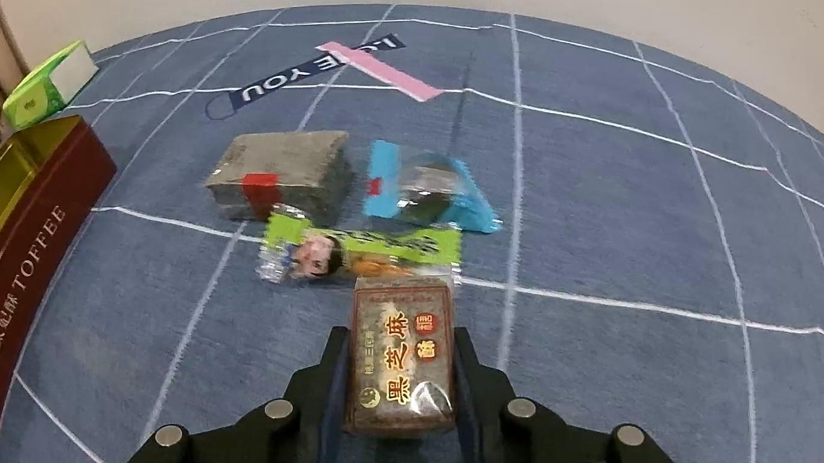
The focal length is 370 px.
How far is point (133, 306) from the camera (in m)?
0.144
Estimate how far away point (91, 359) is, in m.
0.128
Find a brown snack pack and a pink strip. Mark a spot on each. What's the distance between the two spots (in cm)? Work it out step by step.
Brown snack pack: at (401, 346), depth ≈ 10.6 cm
Pink strip: at (361, 60), depth ≈ 25.2 cm
Gap in the image plane ≈ 16.8 cm
Depth gap = 25.2 - 10.6 = 14.6 cm
Total distance = sqrt(gap in the image plane^2 + depth gap^2) = sqrt(16.8^2 + 14.6^2) = 22.3 cm
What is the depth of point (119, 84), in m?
0.301
